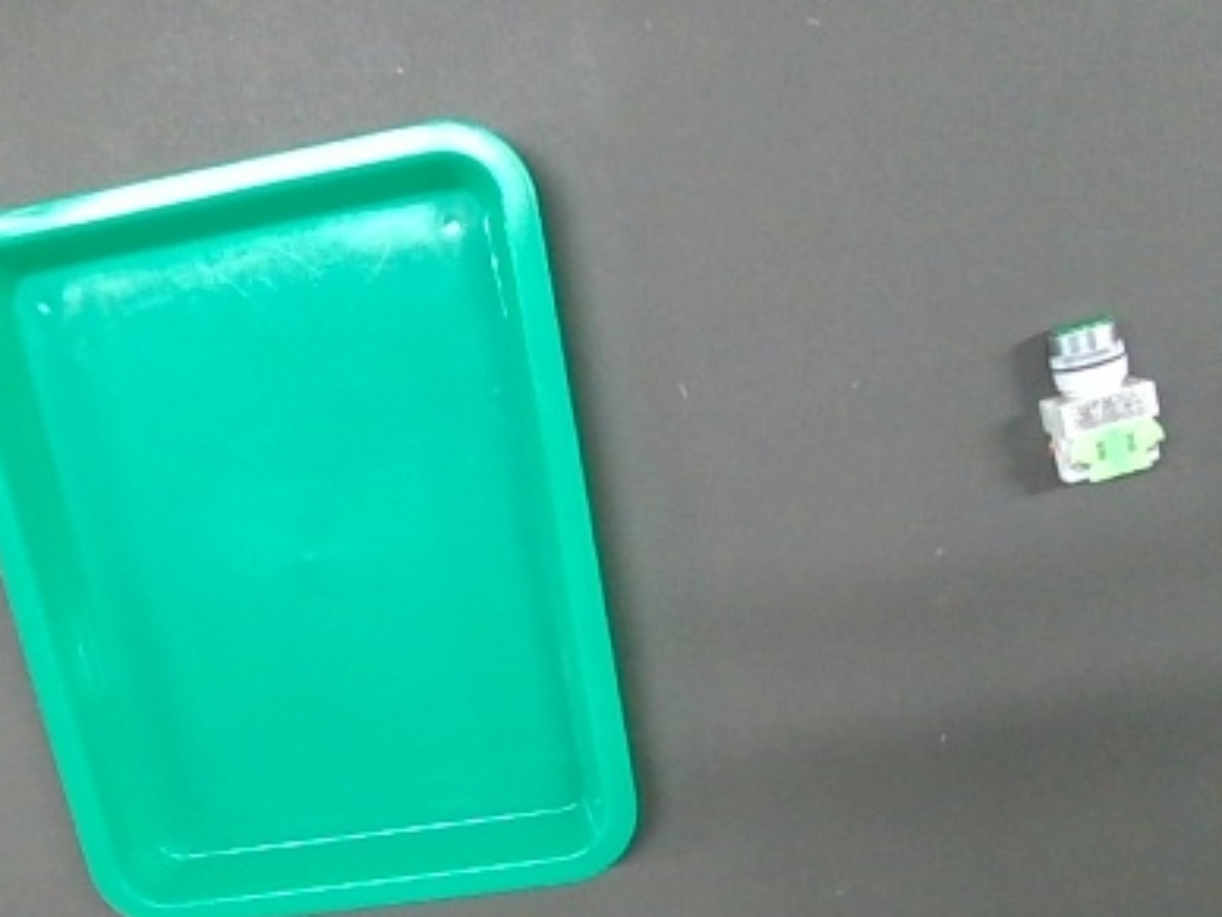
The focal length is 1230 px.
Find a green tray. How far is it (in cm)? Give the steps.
Location: (288, 527)
Endpoints: (219, 169), (344, 909)
Apparent size = √((344 - 219)² + (909 - 169)²) = 750 px
Real size ≈ 33.2 cm
Distance = focal length × real size / apparent size = 1230 × 33.2 / 750 = 54.4 cm
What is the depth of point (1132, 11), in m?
0.47
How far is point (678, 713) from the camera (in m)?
0.56
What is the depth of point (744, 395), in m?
0.52
